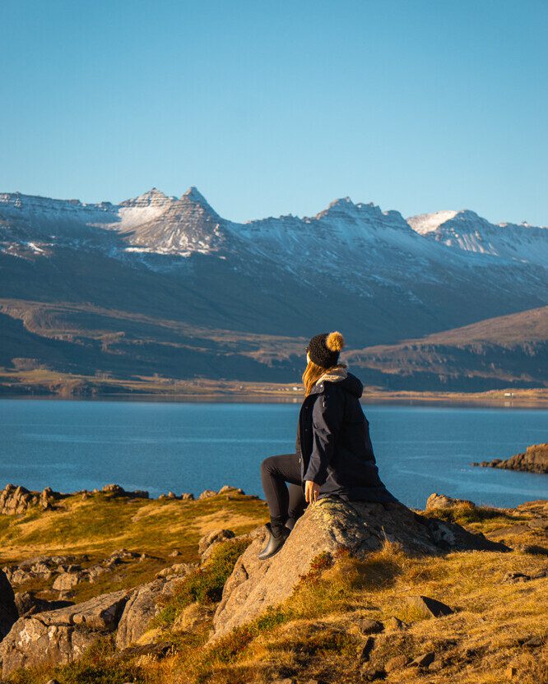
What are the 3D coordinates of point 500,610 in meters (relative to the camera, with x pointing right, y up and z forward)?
(3.26, -3.86, 12.72)

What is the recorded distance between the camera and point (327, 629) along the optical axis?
12797mm

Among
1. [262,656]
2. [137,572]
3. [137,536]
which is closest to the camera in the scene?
[262,656]

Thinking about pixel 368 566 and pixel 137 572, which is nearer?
pixel 368 566

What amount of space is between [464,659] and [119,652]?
7.77 m

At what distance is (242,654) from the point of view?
12.8m

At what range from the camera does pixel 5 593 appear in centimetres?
2767

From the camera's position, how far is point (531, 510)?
4475 cm

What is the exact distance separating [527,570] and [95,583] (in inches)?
1123

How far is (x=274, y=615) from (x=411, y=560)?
2.72m

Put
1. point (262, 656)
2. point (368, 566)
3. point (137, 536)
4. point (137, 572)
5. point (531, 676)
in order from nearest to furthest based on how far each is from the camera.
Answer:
point (531, 676), point (262, 656), point (368, 566), point (137, 572), point (137, 536)

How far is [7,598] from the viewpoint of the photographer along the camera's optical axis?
27.6 metres

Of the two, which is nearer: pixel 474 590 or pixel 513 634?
pixel 513 634

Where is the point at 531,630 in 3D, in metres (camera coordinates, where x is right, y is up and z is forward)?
(3.38, -3.79, 11.62)

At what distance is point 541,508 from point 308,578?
35.1m

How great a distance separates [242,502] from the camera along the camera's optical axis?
64.4 metres

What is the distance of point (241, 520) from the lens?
54.3 meters

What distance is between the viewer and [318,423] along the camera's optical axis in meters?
15.1

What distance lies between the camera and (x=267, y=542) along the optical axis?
17219 mm

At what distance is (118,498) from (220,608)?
5933 cm

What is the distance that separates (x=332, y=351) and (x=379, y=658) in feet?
18.5

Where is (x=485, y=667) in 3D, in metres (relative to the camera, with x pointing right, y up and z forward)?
(2.63, -4.04, 10.98)

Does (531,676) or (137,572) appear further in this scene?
(137,572)
